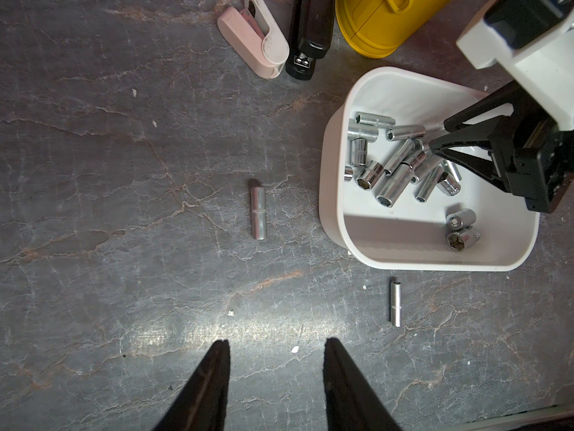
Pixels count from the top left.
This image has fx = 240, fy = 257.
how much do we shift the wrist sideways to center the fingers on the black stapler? Probably 3.1 cm to the right.
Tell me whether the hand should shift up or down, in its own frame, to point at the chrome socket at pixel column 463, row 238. Move the gripper down.
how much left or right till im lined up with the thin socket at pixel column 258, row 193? Maybe 1.7 cm to the left.
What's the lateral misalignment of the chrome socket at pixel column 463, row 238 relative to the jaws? Probably 22.7 cm to the right.
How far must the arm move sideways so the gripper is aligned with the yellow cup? I'd say 9.9 cm to the right.
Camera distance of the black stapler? Estimated at 21.2 cm.
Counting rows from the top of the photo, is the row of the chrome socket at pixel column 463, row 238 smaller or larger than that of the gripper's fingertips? The row number is smaller for the chrome socket at pixel column 463, row 238.
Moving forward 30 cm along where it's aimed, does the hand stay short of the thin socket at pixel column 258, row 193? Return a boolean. False
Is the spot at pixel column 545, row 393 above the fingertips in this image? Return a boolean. False.
